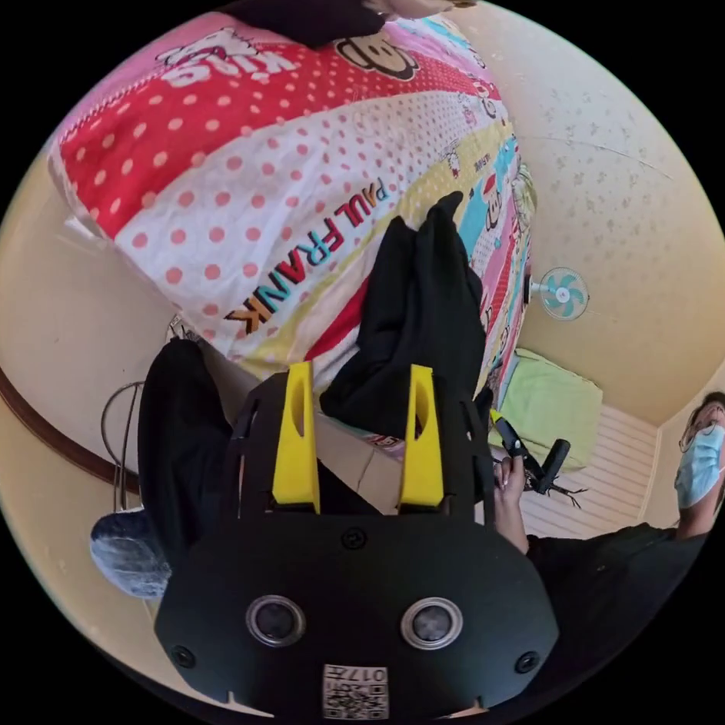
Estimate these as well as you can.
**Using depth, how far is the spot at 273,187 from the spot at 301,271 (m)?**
0.062

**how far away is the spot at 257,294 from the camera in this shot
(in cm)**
12.4

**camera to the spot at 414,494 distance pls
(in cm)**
6.1

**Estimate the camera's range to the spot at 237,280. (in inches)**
4.4

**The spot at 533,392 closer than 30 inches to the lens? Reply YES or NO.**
NO

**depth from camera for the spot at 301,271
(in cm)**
14.0

